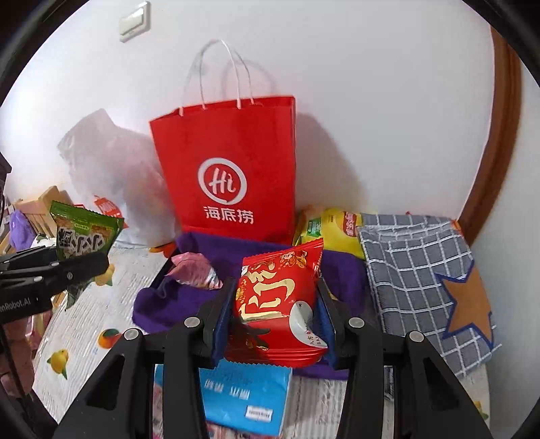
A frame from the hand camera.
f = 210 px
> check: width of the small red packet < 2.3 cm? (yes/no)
no
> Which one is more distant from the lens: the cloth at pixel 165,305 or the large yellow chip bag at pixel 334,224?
the large yellow chip bag
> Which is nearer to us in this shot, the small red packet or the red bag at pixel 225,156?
the small red packet
